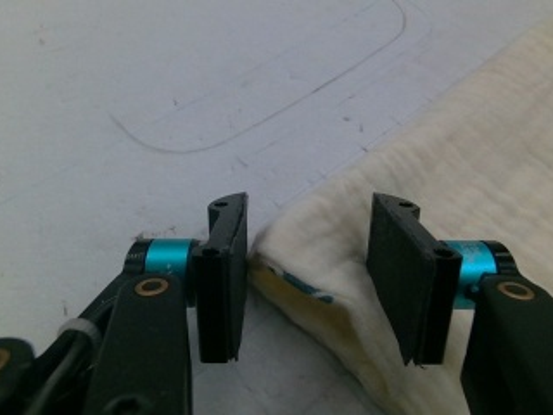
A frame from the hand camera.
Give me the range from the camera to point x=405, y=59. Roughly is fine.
16 centimeters
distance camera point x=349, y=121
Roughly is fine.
14 centimeters
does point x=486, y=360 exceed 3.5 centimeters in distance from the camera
yes
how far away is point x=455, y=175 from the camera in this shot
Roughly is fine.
13 centimeters
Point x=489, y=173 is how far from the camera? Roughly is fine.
13 centimeters
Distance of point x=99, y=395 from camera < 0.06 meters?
yes
